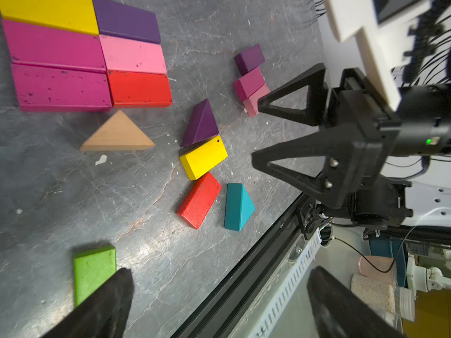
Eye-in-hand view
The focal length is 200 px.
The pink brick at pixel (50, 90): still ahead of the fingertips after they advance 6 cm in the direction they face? Yep.
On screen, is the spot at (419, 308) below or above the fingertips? Below.
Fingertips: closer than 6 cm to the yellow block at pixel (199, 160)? Nope.
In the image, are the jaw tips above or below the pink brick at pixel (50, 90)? Below.
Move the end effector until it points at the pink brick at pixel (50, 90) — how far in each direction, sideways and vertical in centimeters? left by 12.8 / up by 6.8
